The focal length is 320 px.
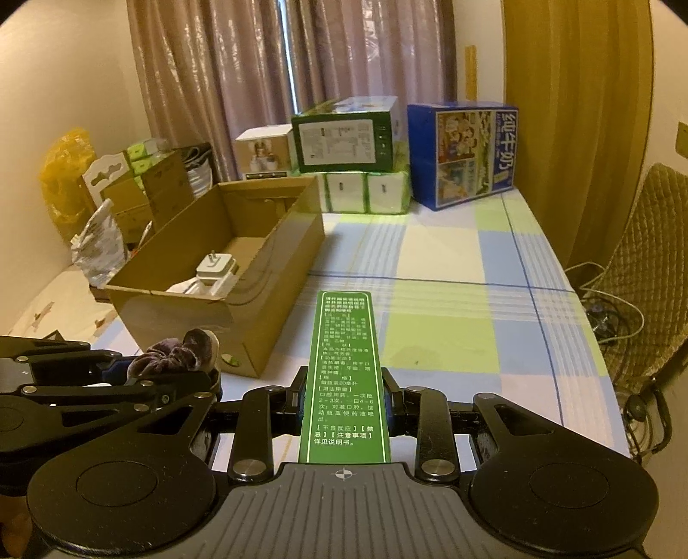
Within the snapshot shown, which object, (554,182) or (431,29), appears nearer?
(554,182)

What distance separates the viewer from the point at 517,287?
46.6cm

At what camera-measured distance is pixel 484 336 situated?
0.40m

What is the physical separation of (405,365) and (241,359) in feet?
0.65

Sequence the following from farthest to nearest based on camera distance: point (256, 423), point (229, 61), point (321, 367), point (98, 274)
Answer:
1. point (229, 61)
2. point (98, 274)
3. point (321, 367)
4. point (256, 423)

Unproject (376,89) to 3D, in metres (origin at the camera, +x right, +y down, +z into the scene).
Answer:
(0.164, -1.017, 1.335)

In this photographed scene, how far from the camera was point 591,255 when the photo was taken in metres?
0.85

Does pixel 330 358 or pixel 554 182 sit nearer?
pixel 330 358

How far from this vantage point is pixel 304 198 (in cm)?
49.4

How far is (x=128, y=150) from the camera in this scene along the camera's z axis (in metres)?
1.27

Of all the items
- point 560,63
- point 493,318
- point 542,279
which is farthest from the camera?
point 560,63

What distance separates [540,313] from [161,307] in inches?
20.20

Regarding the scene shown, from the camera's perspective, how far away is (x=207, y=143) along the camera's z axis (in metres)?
1.61

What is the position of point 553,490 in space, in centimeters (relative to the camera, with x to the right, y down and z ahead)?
(4.0, 3.6, 4.3)

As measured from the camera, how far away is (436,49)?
115.1cm

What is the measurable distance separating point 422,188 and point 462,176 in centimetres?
9.8

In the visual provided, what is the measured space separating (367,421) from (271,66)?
1.80 m

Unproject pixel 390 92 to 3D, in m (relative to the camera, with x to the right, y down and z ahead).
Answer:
(0.231, -1.010, 1.346)

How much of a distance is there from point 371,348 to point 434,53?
5.378 ft

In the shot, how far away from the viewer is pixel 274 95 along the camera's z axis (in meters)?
1.44

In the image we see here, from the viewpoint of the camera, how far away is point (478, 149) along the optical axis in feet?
2.04

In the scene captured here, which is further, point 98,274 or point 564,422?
point 98,274

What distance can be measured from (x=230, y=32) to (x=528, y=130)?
155.7 cm
